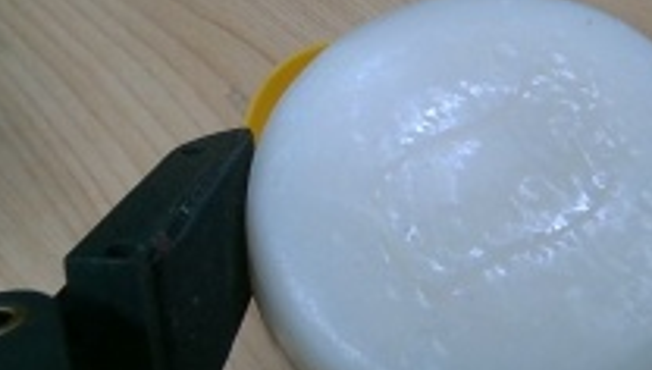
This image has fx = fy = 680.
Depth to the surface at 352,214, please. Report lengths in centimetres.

Somewhere near 8 centimetres.

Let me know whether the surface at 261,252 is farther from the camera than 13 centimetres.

no

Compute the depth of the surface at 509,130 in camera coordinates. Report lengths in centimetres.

Estimated at 8 centimetres.

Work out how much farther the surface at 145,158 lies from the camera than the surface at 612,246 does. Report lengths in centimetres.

Approximately 15 centimetres.

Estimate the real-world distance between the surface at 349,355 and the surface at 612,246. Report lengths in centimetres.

3 centimetres or so.

